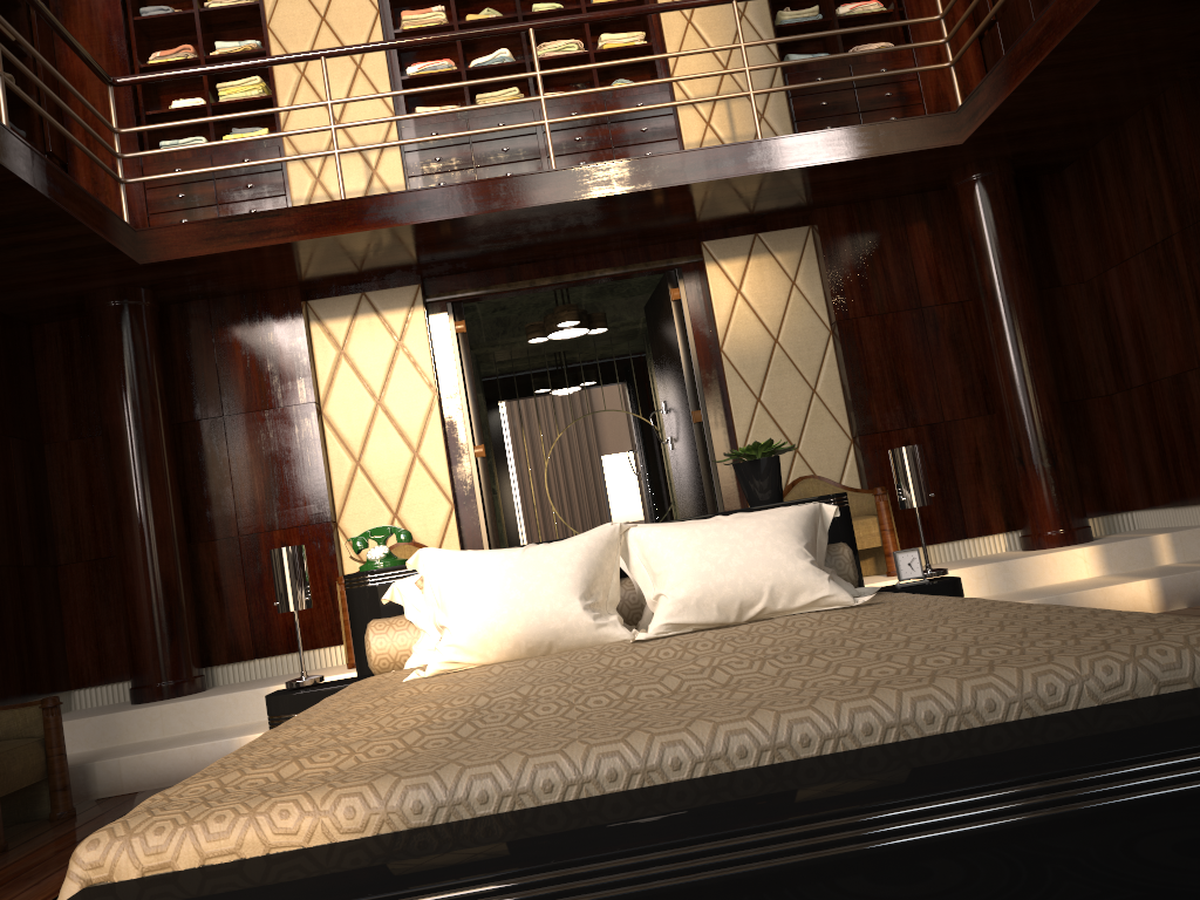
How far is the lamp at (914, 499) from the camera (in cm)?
306.0
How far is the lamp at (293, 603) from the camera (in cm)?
292.0
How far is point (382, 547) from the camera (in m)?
3.13
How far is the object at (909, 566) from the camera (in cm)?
291.6
